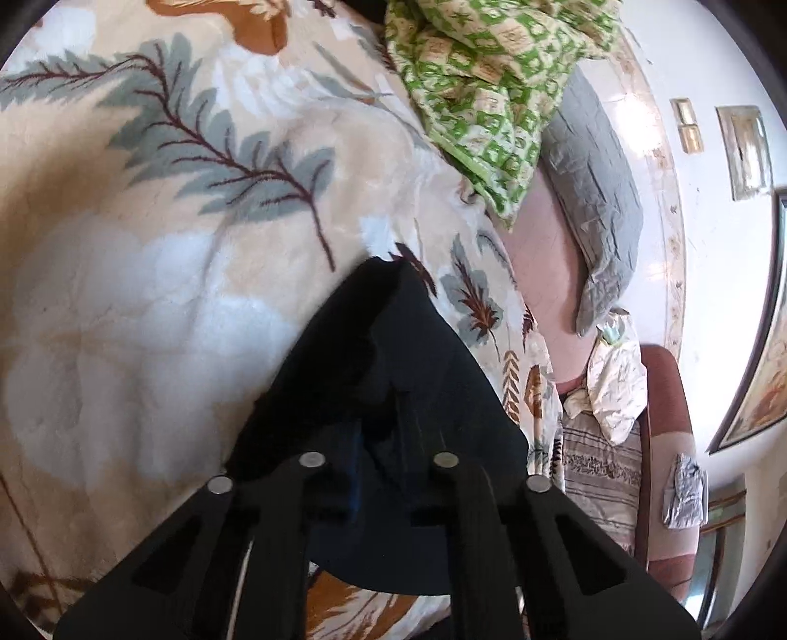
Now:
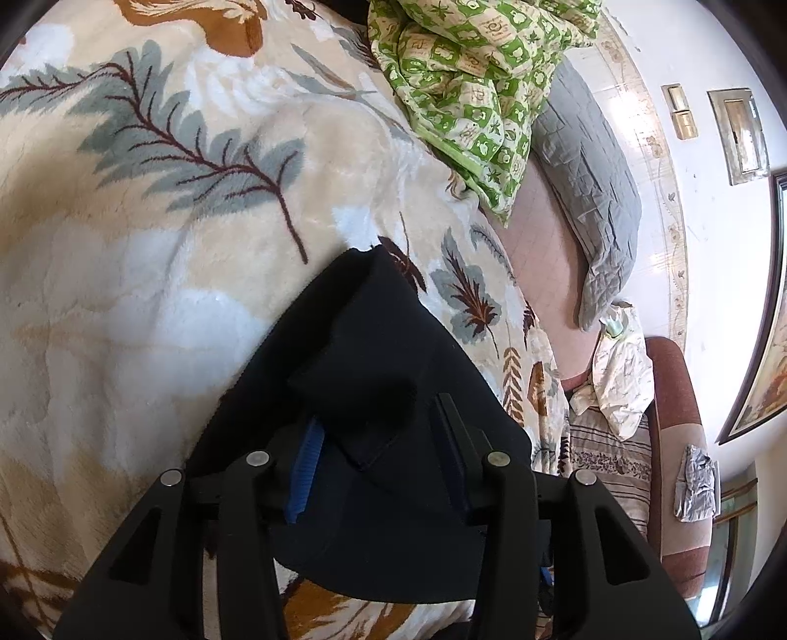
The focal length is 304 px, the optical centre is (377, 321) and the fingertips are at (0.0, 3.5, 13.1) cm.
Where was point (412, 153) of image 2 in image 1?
[430, 161]
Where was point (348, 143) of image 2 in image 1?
[376, 153]
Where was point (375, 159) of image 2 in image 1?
[399, 170]
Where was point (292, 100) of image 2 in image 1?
[318, 104]
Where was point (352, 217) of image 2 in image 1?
[375, 226]
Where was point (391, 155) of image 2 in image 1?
[413, 165]
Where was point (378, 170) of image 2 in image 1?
[401, 180]
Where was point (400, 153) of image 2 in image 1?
[420, 163]
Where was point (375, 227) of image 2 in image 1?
[392, 233]
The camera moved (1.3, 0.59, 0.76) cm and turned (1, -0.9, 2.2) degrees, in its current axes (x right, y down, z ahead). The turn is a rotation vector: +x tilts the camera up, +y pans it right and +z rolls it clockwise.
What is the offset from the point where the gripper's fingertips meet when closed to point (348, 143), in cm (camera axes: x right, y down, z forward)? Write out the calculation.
Match in image 1: (376, 153)
Lens distortion: too large to triangulate
Depth by eye ≈ 13.6 cm
Right of the camera ≈ -1.5 cm
Down from the camera ≈ -9.2 cm
Offset = (right, down, depth) − fingertips = (-1.5, -9.2, 13.6) − (0.0, 3.5, 13.1) = (-1.5, -12.7, 0.5) cm
Between the fingers? no
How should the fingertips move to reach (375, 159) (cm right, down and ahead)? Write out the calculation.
Match in image 1: (399, 170)
Lens distortion: too large to triangulate
Depth by eye ≈ 15.4 cm
Right of the camera ≈ -0.1 cm
Down from the camera ≈ -9.1 cm
Offset = (right, down, depth) − fingertips = (-0.1, -9.1, 15.4) − (0.0, 3.5, 13.1) = (-0.1, -12.6, 2.3) cm
Between the fingers? no
